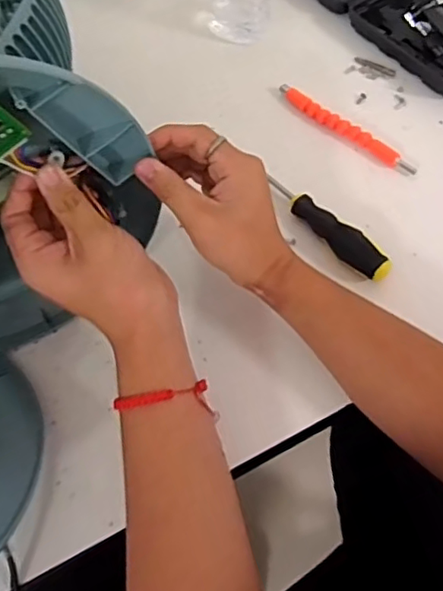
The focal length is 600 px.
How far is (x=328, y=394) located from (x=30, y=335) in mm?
241

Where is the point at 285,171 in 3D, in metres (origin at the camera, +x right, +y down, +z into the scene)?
(0.061, -0.119, 0.565)

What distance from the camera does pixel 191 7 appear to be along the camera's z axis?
0.684 meters

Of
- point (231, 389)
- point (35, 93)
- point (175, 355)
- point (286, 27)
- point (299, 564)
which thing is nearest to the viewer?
point (35, 93)

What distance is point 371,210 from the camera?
0.542 m

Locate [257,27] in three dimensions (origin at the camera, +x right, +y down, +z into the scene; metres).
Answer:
(0.040, -0.309, 0.655)

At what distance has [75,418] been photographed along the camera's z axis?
0.496m

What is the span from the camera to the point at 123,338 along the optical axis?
409mm

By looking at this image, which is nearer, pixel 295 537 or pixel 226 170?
pixel 226 170

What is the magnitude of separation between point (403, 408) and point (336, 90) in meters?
0.348

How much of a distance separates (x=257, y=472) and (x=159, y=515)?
2.552 ft

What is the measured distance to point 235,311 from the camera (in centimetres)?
51.5

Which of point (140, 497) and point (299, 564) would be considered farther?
point (299, 564)

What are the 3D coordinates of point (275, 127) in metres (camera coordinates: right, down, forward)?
(0.054, -0.169, 0.586)

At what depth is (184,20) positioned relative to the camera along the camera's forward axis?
2.224 feet

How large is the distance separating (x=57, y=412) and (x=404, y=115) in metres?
0.417

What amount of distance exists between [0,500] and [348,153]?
39.3 centimetres

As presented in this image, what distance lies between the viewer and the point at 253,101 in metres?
0.607

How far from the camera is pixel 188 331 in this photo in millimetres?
509

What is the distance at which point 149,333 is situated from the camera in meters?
0.408

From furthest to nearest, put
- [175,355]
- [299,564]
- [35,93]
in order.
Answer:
[299,564] → [175,355] → [35,93]

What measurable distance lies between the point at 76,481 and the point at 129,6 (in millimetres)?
519

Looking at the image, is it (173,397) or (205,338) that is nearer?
(173,397)
